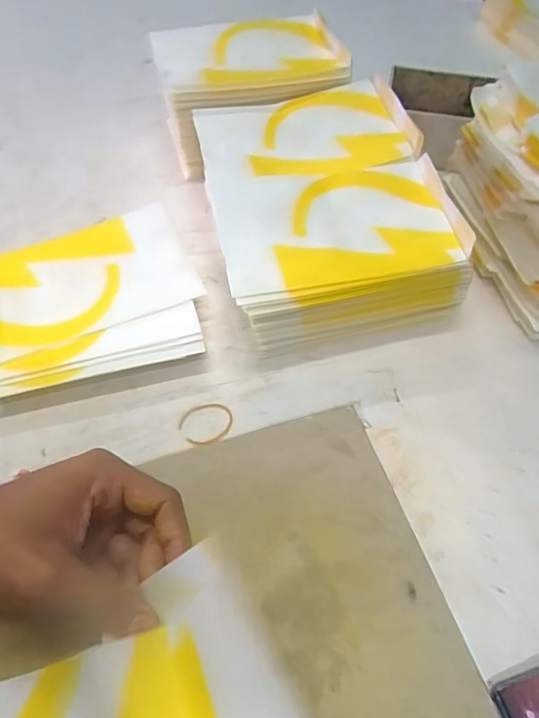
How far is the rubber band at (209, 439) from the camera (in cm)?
37.1
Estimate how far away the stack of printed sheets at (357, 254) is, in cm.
41.3
